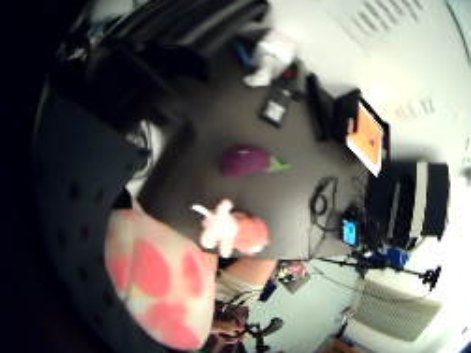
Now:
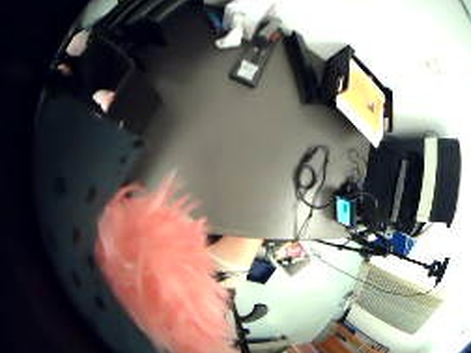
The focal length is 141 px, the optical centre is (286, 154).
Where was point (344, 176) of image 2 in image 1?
[349, 202]
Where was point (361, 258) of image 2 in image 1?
[358, 273]
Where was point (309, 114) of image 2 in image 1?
[322, 150]
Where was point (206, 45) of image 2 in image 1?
[234, 79]
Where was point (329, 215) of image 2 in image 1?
[337, 236]
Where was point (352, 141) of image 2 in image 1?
[355, 169]
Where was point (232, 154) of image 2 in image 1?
[260, 187]
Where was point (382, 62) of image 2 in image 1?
[384, 102]
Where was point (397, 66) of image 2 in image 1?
[396, 106]
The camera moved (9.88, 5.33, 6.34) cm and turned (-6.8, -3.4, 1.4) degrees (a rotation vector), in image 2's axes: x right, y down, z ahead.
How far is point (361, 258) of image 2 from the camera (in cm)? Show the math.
In image 1: (358, 273)
Lens distortion: too large to triangulate
Estimated depth ≈ 180.2 cm
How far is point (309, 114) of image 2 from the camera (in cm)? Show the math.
In image 1: (322, 150)
Lens distortion: small
Without the rotation = (322, 150) rotated by (6.8, 3.4, -1.4) degrees = (331, 132)
Parallax in x = 331 - 309 = 22 px
Pixels from centre = 331 - 286 = 45 px
Depth = (focal length × move right - pixels from centre × move ahead) / parallax = (141 × 9.88 - 45 × 6.34) / 22 = (1393.08 - 285.3) / 22 = 1107.78 / 22 = 50.4 cm
